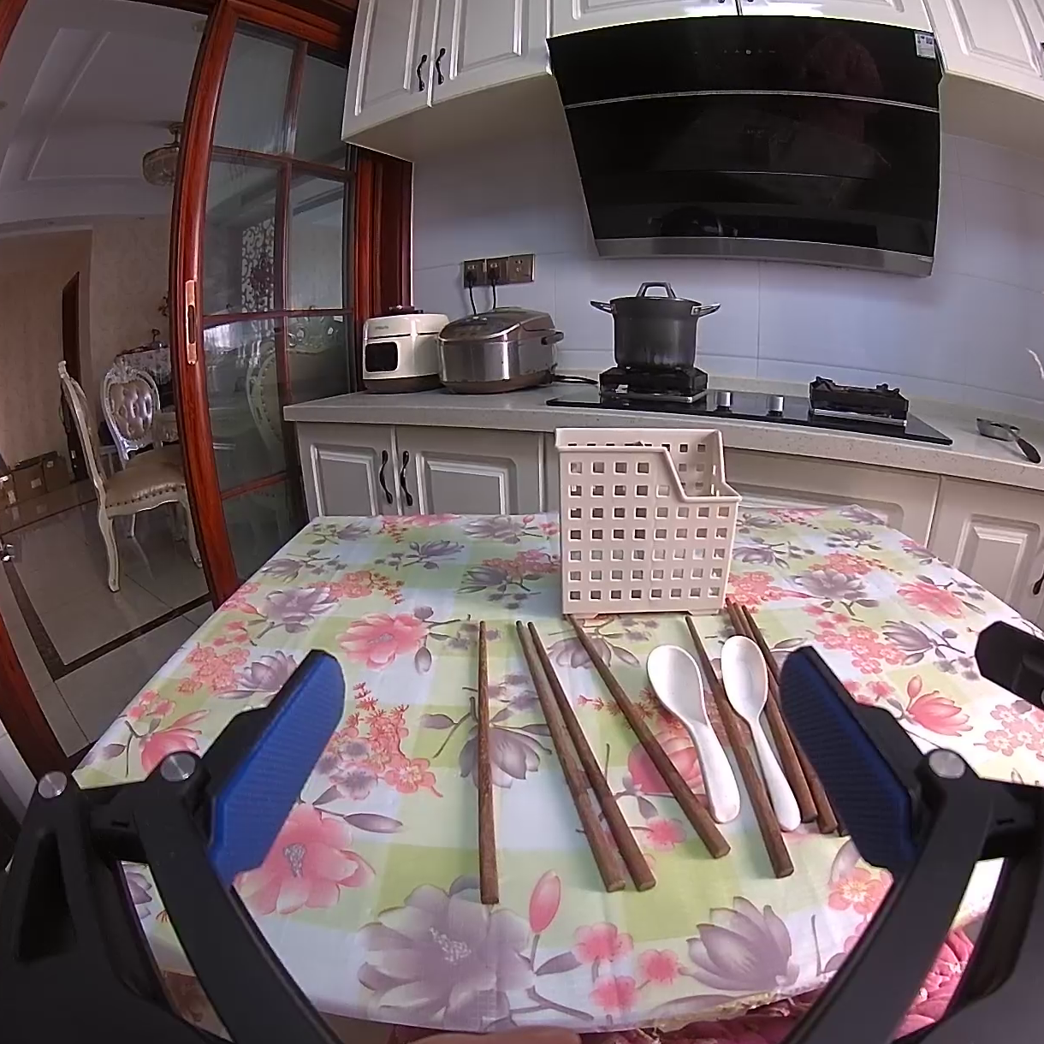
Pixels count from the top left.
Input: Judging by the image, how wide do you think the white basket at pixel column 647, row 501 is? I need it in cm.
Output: 14
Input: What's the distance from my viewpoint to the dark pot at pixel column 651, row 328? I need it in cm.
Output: 108
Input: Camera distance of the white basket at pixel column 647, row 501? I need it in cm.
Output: 41
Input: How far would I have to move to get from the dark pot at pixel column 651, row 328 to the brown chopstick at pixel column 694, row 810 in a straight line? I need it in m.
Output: 1.01
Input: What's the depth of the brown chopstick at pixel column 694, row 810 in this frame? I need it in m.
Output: 0.24
